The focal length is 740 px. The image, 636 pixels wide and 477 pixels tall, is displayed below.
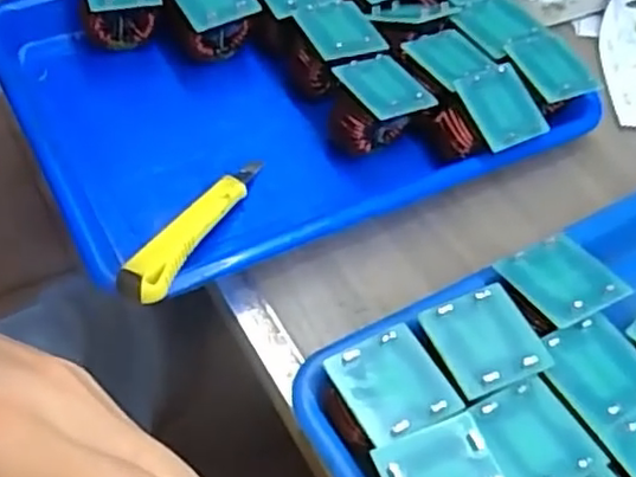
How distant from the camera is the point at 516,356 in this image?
1.131 feet

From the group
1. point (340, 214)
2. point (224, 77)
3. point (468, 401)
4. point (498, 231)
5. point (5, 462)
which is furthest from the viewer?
point (224, 77)

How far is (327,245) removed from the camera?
17.11 inches

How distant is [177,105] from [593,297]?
0.270 metres

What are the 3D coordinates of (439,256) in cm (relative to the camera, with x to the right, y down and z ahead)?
(6.7, 1.0, 42.7)

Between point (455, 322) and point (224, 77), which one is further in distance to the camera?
point (224, 77)

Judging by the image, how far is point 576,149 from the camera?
505mm

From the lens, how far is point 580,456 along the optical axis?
1.059ft

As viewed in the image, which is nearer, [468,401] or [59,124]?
[468,401]

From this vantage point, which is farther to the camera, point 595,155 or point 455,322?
point 595,155

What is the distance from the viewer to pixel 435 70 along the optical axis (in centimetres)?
45.0

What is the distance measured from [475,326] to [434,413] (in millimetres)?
53

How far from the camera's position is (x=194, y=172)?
439mm

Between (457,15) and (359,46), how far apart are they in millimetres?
70

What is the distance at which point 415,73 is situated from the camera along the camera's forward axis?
0.463 m

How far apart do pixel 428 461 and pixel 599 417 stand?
0.272ft

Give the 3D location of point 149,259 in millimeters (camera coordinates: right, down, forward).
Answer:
(-83, 10, 354)

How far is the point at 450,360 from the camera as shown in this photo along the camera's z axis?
34.4 cm

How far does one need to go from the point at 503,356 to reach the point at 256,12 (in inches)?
10.39

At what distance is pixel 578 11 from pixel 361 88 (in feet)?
0.750

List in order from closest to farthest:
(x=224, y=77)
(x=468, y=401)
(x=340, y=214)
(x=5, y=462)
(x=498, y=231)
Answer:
(x=5, y=462) < (x=468, y=401) < (x=340, y=214) < (x=498, y=231) < (x=224, y=77)

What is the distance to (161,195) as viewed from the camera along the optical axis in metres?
0.425

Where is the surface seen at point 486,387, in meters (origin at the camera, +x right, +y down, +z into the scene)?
(0.073, 0.066, 0.336)
